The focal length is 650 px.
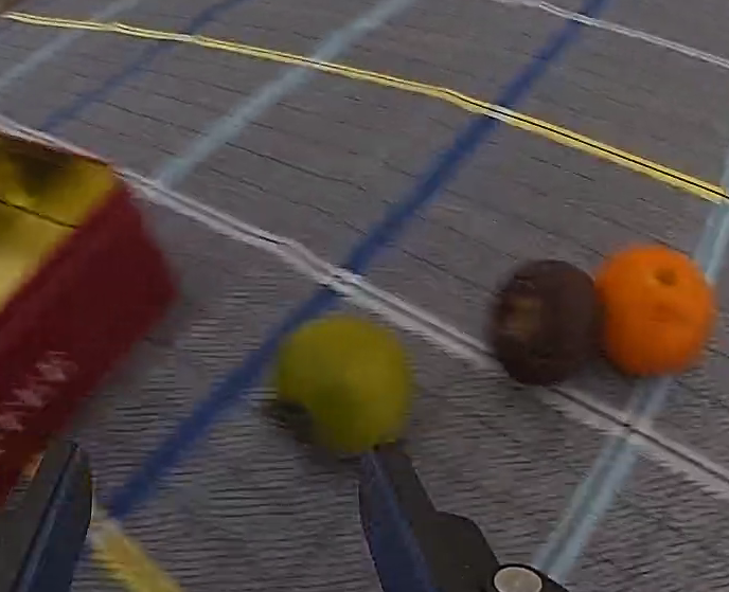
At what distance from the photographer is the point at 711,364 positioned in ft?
0.58

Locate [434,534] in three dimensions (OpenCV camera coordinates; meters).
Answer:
(0.011, 0.032, 0.085)

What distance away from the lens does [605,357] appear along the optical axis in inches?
7.13

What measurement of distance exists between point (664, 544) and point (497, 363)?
0.07m

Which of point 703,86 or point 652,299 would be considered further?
point 703,86

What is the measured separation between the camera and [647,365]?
0.17 meters

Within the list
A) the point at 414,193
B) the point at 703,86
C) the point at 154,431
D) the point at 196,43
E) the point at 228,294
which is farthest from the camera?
the point at 196,43

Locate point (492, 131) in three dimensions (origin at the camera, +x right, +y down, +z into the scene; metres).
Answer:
(0.054, -0.066, 0.258)

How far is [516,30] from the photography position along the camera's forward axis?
31.2 centimetres

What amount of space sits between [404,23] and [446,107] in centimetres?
8.8

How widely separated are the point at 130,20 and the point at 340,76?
190 mm

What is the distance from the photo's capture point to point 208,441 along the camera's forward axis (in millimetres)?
179

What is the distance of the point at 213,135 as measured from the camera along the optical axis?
0.919 ft

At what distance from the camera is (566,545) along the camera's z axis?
149 millimetres

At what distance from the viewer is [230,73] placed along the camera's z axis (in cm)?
31.7

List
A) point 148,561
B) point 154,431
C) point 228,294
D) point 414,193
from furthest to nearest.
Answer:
point 414,193
point 228,294
point 154,431
point 148,561

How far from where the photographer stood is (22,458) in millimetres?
175

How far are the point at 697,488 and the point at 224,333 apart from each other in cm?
15.0

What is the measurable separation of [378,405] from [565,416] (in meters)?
0.06

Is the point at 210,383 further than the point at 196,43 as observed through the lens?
No

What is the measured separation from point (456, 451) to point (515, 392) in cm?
2.5

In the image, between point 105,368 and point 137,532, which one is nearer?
point 137,532

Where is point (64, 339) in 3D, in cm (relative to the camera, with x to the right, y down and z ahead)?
(-8.8, 1.3, 17.8)
